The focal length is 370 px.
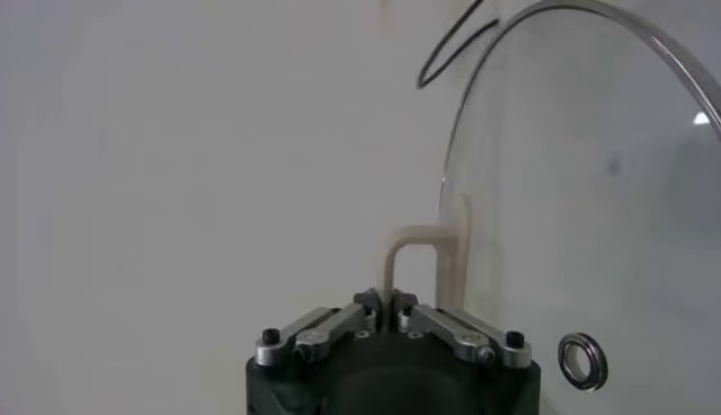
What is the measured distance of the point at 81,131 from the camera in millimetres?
579

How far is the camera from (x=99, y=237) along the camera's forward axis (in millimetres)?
593

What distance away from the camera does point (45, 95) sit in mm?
576

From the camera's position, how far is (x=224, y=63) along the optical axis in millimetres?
552

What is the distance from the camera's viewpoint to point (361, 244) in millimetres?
569

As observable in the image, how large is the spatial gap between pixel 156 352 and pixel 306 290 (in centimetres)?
27.7

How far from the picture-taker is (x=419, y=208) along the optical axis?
556mm

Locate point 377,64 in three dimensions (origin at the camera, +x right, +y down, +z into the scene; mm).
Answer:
(23, -208, 536)

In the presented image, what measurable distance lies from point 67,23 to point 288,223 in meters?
0.457

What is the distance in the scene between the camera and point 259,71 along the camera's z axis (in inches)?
21.62

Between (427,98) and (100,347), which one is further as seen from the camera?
(100,347)

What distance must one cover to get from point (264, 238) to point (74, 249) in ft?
1.039

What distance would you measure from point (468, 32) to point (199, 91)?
407 mm

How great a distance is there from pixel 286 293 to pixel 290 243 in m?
0.082

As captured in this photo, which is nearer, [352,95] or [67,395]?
[352,95]

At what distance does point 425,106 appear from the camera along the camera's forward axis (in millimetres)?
538

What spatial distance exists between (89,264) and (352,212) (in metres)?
0.439

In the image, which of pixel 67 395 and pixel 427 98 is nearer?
pixel 427 98

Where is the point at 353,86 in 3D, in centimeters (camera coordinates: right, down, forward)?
(-1.3, -17.9, 54.2)

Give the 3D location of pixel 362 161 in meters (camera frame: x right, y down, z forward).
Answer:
(0.000, -0.070, 0.553)

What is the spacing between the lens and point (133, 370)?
2.009ft
